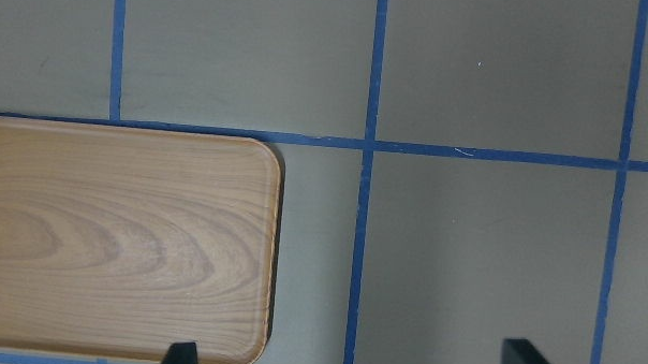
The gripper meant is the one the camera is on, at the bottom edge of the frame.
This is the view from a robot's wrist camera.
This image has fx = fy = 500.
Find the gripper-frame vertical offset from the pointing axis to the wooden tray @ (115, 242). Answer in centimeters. Down by 4.4 centimeters.
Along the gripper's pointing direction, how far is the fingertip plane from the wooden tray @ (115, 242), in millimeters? 319 millimeters.
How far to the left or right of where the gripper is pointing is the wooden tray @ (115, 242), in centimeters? Left by 20.2 centimeters.
